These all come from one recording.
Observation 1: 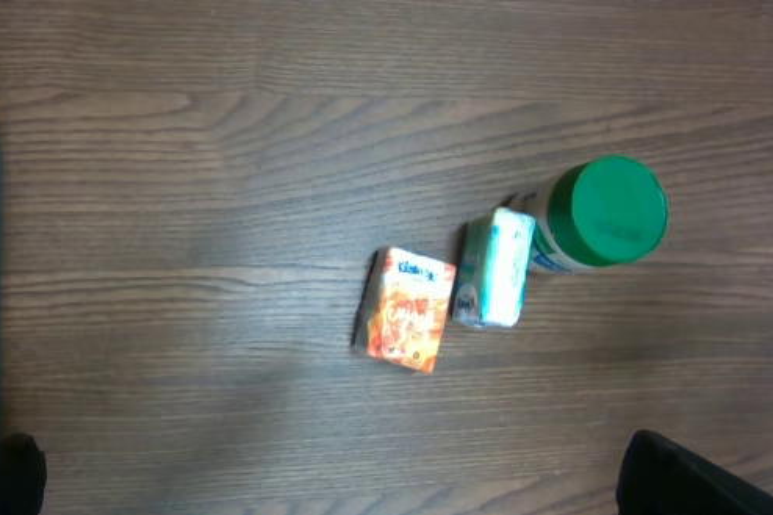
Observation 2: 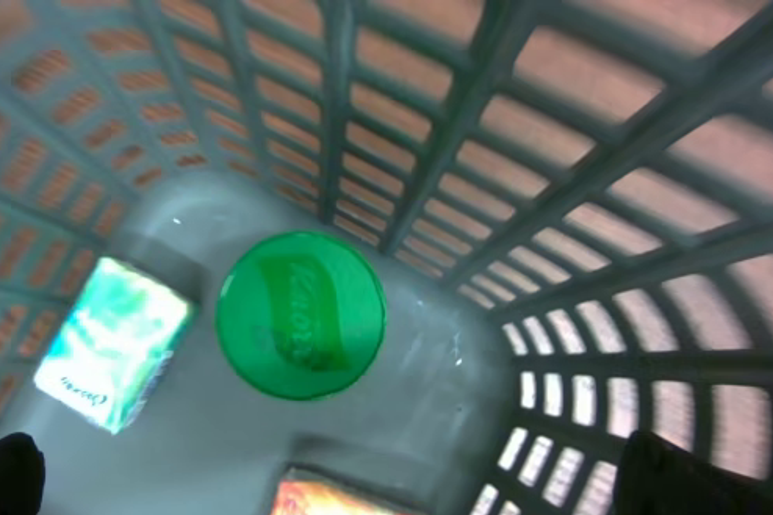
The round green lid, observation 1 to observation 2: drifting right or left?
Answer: left
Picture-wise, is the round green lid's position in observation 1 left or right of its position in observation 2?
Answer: right
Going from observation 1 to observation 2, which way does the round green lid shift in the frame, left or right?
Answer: left
